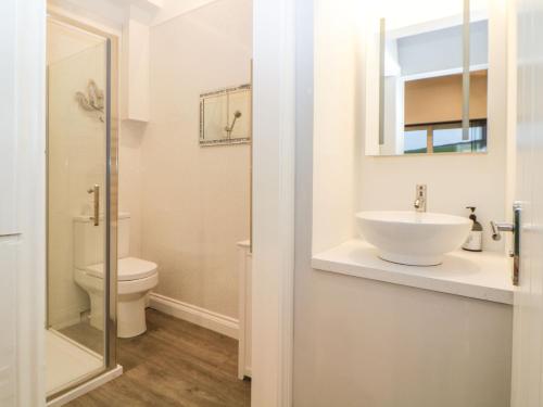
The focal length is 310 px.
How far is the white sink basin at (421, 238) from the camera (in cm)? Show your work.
Edge pixels: (356, 222), (471, 230)
True size ≈ 38.5 cm
Size in the image = √((471 - 356)² + (230 - 222)²) = 115 px
Distance = focal length × true size / size in the image = 310 × 38.5 / 115 = 103.8 cm
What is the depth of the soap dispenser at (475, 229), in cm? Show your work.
Edge pixels: (475, 206), (471, 251)
True size ≈ 19.7 cm
Size in the image = √((475 - 471)² + (251 - 206)²) = 45 px
Distance = focal length × true size / size in the image = 310 × 19.7 / 45 = 135.7 cm
